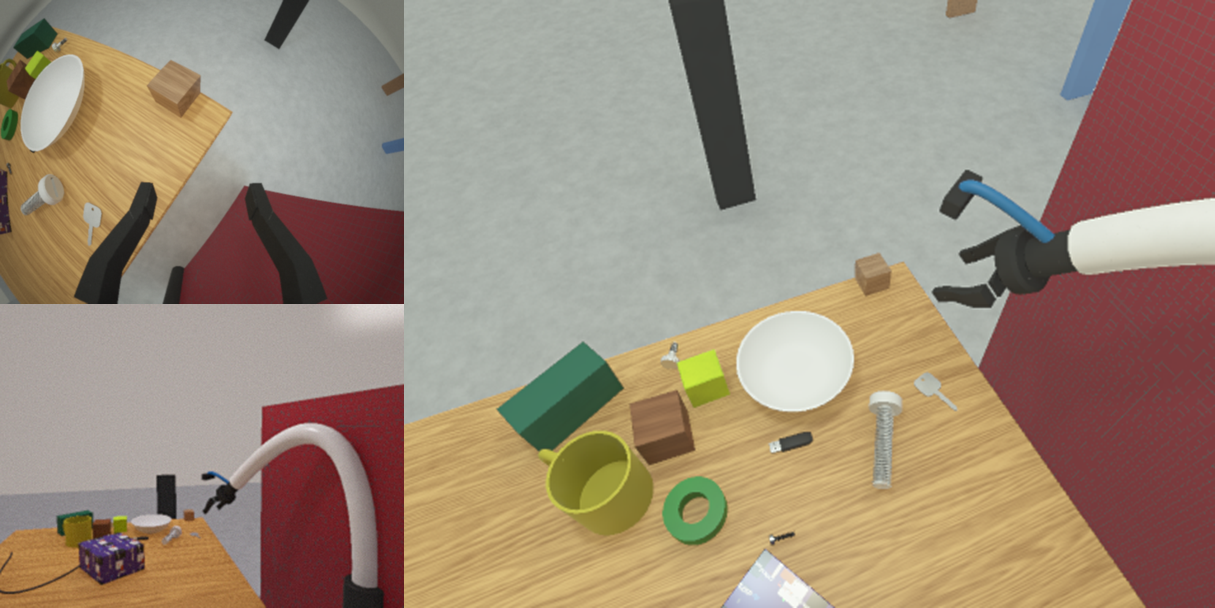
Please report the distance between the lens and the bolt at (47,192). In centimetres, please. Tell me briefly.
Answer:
Estimated at 12.6 cm.
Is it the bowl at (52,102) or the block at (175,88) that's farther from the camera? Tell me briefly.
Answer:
Probably the bowl.
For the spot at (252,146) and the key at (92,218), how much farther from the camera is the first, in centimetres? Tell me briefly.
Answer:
About 74.9 cm.
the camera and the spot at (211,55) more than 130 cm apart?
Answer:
No.
